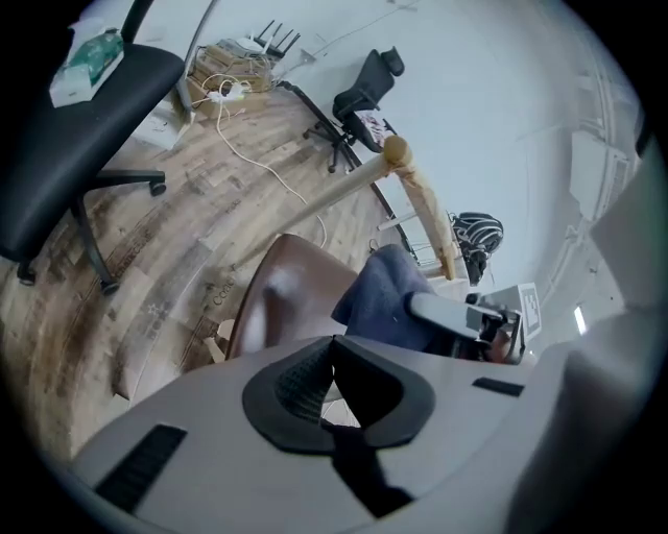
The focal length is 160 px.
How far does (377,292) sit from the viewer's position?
0.482ft

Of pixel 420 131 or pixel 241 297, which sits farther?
pixel 420 131

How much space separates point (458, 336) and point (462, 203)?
2.516 m

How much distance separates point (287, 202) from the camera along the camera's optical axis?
88.4 centimetres

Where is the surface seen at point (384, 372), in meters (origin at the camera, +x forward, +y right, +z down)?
(0.062, 0.024, 0.052)

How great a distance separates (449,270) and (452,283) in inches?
25.01

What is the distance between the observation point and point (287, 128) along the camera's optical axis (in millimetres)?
1043

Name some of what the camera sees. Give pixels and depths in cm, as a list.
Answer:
- brown chair seat [277, 308]: 26.1 cm

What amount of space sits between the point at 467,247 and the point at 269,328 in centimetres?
130.6

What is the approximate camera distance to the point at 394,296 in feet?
0.485

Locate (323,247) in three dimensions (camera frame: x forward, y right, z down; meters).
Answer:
(1.020, -0.058, -0.094)

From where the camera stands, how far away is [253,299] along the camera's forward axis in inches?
9.33

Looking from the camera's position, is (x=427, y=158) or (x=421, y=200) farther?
(x=427, y=158)

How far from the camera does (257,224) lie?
708 millimetres

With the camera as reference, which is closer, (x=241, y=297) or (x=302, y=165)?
(x=241, y=297)

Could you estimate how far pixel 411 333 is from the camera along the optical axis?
0.468ft

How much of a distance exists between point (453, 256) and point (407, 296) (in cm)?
30.6

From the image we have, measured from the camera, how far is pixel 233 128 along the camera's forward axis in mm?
676
